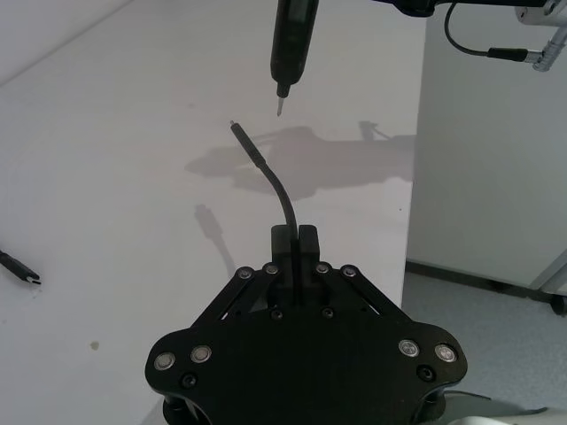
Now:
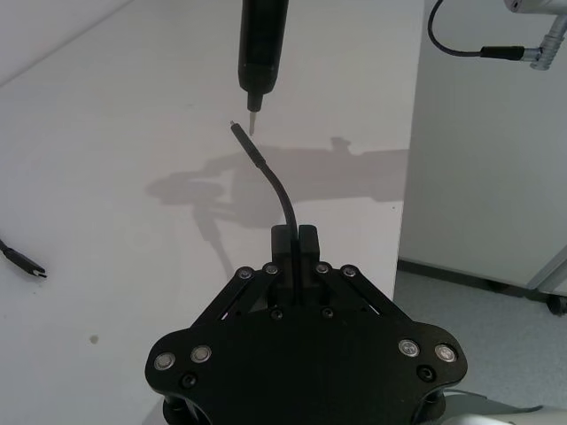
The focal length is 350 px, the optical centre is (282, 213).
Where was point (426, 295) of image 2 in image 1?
[428, 295]
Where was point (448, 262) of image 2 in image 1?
[451, 262]
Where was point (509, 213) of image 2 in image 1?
[512, 213]
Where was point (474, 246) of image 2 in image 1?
[476, 246]
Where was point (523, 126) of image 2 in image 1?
[526, 124]
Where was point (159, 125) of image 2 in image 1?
[159, 124]
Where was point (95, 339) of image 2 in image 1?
[95, 345]
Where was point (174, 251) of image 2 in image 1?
[174, 254]
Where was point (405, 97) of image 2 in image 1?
[409, 95]
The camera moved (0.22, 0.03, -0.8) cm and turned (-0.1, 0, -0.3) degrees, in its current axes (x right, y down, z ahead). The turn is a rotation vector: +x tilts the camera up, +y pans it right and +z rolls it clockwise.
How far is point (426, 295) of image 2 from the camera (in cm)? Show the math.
Match in image 1: (428, 295)
Lens distortion: small
Corrected for the turn = (428, 295) rotated by (0.1, 0, 0.3) degrees = (428, 295)
Disparity in x = 428 − 426 = 2 px, too small to triangulate
Estimated depth ≈ 121.6 cm
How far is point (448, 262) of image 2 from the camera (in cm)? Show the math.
Match in image 1: (451, 262)
Lens distortion: small
Corrected for the turn = (451, 262) rotated by (0.1, 0, 0.3) degrees = (451, 262)
Disparity in x = 451 − 448 = 3 px, too small to triangulate
Estimated depth ≈ 117.9 cm
